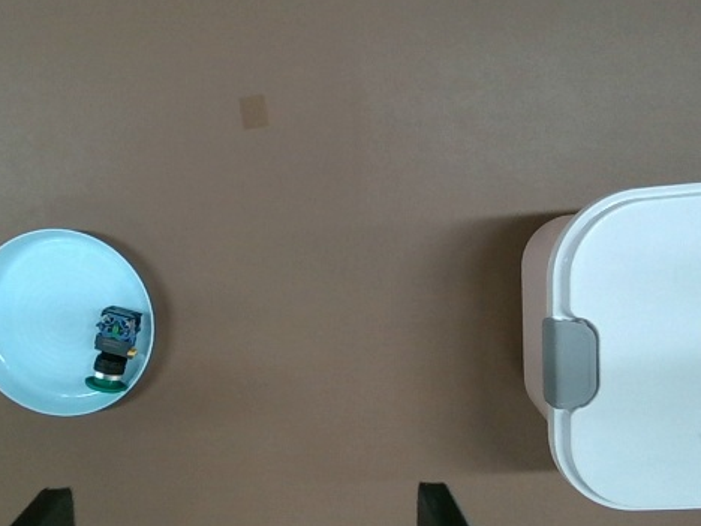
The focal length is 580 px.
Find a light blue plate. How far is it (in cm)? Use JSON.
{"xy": [39, 292], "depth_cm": 57.3}
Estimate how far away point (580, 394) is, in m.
0.412
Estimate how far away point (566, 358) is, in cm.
40.9
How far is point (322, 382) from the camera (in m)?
0.574
